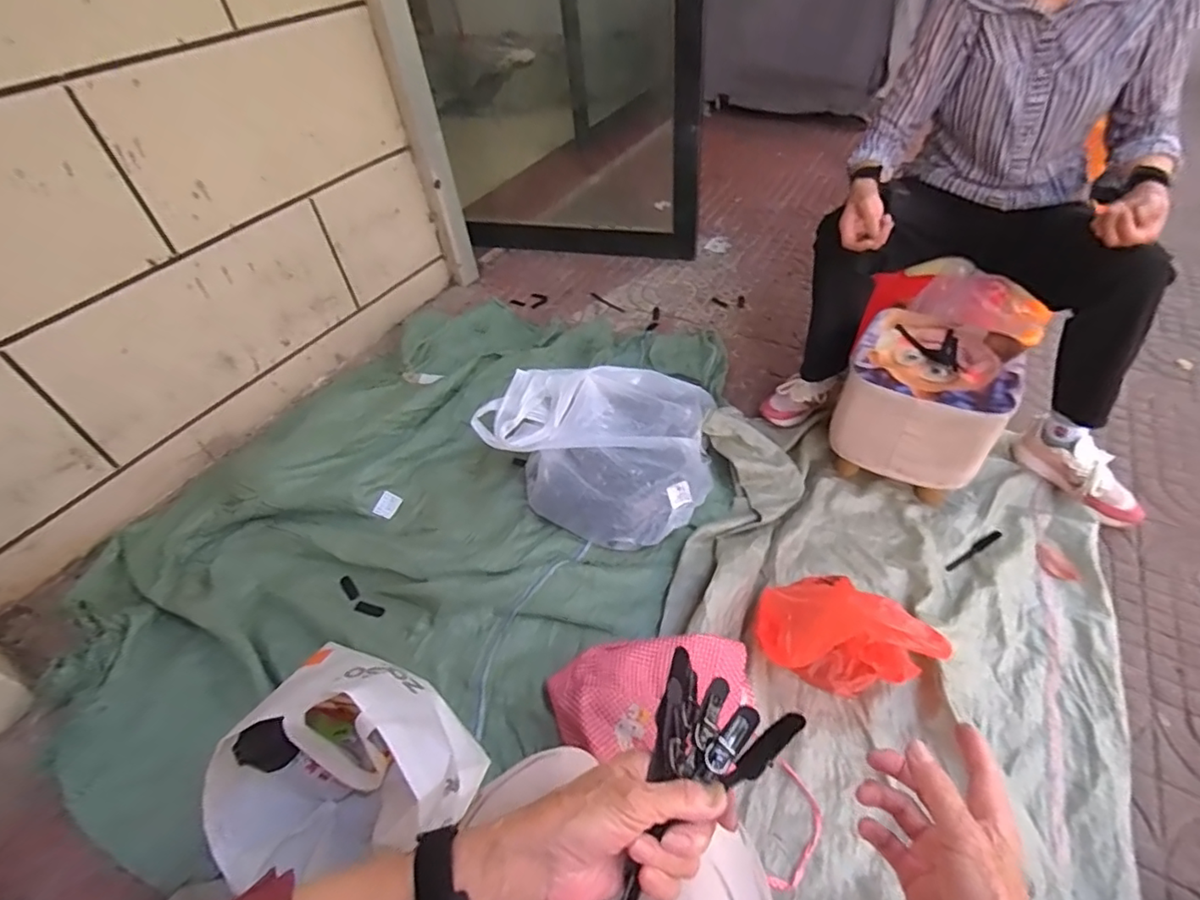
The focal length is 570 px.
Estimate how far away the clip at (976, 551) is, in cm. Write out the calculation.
Edges: (946, 571), (999, 531)
True span ≈ 11.8 cm
Span in pixels = √((999 − 946)² + (571 − 531)²) = 66 px
Depth = focal length × true span ÷ span in pixels = 570 × 11.8 ÷ 66 = 101.9 cm
